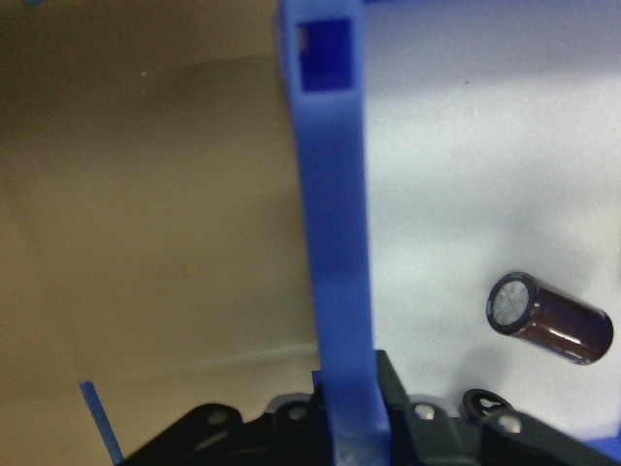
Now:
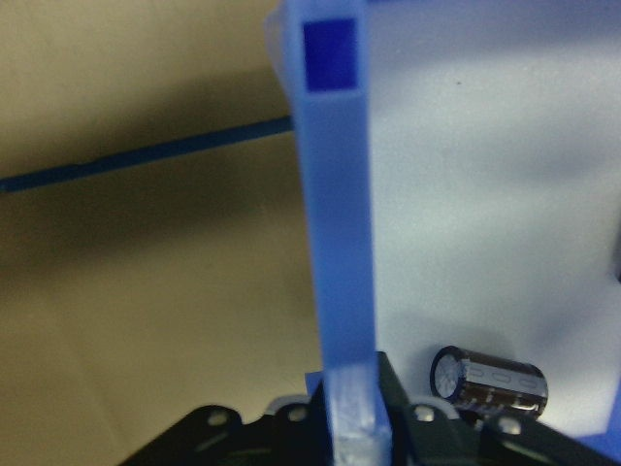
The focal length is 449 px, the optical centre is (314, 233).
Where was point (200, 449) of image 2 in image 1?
on the gripper
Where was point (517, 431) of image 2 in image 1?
on the gripper
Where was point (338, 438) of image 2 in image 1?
moved
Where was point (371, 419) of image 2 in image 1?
moved
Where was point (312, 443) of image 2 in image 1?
on the gripper
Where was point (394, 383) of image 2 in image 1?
on the gripper
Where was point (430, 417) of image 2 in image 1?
on the gripper
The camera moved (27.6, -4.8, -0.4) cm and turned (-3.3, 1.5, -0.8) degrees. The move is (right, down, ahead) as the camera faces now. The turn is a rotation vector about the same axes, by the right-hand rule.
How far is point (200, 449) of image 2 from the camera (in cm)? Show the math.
Same point in image 1: it moves with the camera, so can't triangulate
Depth ≈ 9.9 cm
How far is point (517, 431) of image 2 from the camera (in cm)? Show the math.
Same point in image 1: it moves with the camera, so can't triangulate
Depth ≈ 10.1 cm
